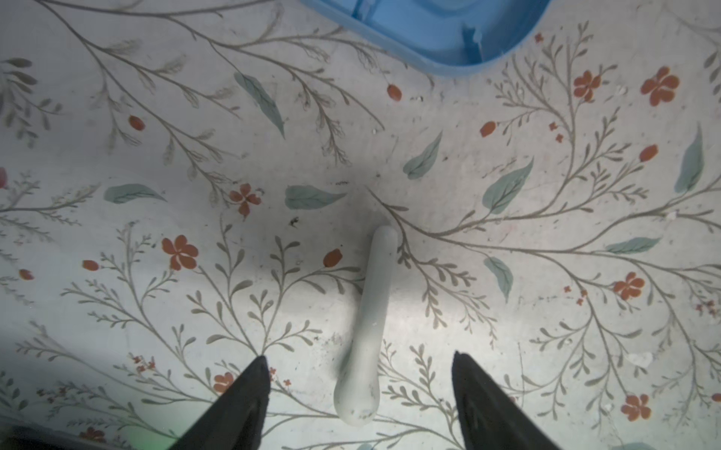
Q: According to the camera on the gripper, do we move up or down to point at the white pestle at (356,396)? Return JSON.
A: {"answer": "down"}
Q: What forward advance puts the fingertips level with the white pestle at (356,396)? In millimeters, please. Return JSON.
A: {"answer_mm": 17}
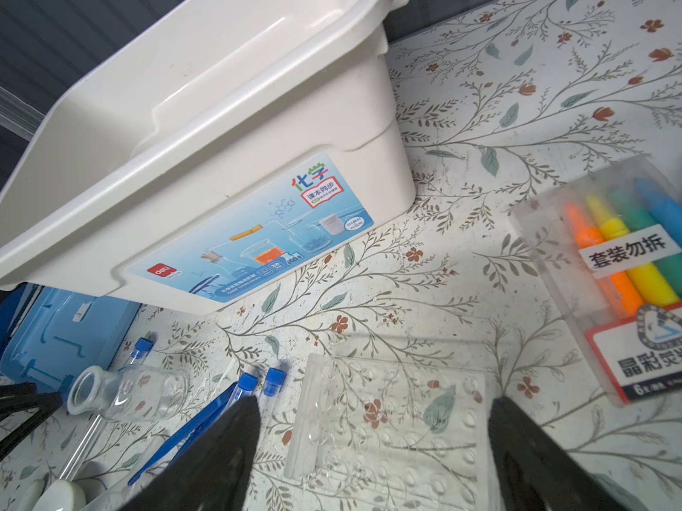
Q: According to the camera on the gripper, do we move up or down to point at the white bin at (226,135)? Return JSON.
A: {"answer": "up"}
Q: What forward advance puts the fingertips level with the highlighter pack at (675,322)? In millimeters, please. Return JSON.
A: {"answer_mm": 64}
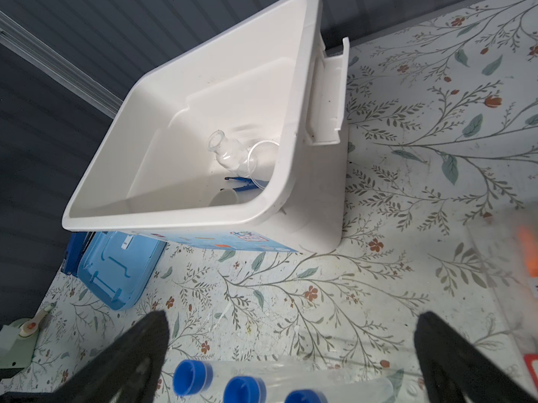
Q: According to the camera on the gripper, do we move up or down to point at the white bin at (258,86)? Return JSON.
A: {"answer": "up"}
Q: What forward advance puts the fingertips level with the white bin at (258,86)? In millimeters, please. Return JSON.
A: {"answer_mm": 319}
